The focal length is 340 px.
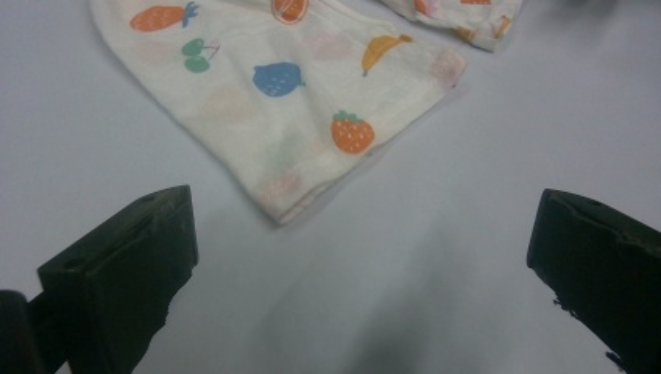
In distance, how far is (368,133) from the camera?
17.6 cm

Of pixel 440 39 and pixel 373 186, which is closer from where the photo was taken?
pixel 373 186

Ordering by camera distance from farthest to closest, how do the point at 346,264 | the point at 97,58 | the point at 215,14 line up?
the point at 215,14 > the point at 97,58 > the point at 346,264

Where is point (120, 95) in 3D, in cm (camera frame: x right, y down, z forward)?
(-11.2, -4.9, 18.0)

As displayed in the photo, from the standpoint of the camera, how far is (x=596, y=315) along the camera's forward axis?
0.07 m

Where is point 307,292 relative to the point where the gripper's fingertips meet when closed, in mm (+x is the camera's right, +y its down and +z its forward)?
(-18, 33, 18)

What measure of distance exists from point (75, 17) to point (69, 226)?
15.6 centimetres

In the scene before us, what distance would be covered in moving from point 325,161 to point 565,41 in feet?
0.67

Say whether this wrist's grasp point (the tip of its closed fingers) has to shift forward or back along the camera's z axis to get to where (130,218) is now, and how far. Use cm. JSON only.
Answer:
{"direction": "back", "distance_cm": 4.5}

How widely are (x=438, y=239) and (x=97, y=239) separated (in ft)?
0.41

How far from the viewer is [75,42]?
202mm

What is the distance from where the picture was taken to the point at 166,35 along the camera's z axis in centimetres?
20.9

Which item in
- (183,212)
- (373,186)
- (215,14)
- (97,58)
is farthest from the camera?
(215,14)

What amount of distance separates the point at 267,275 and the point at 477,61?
0.19 m

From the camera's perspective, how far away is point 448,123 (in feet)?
0.60

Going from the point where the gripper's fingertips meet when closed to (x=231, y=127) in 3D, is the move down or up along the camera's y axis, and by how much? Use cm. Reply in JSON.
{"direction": "up", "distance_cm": 3.8}

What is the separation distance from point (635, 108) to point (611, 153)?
0.05 meters

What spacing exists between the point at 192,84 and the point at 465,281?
17.0 cm

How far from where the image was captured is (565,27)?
24.5cm

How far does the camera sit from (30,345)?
1.84 inches

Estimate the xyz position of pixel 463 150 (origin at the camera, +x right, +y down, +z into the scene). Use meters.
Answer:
(0.069, -0.019, 0.175)

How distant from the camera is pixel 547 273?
0.08 m

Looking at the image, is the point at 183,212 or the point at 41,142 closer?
the point at 183,212

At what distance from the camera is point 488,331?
0.13 m

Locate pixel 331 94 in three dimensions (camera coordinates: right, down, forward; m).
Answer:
(0.000, -0.052, 0.190)

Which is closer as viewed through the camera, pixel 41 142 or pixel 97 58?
pixel 41 142

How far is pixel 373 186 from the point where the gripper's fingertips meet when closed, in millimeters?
48
